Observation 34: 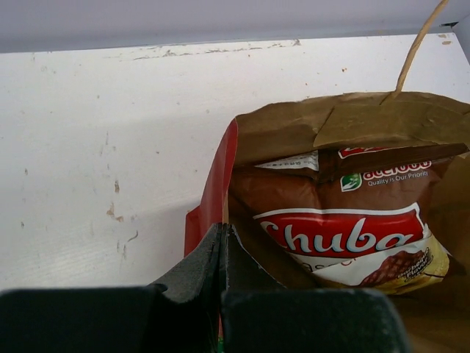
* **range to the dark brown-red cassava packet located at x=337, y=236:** 22.3 centimeters
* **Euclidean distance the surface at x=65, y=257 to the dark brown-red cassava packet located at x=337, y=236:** 29.8 centimeters
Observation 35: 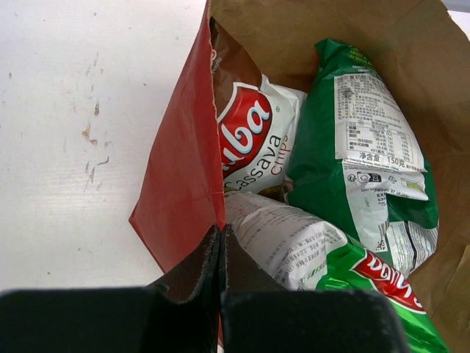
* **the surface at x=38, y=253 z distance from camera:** 33.1 centimeters
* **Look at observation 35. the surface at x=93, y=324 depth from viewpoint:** 3.0 centimeters
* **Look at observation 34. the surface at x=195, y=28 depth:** 44.1 centimeters
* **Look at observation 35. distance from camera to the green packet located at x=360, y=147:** 21.5 centimeters
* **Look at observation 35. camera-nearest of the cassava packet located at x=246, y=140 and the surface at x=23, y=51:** the cassava packet located at x=246, y=140
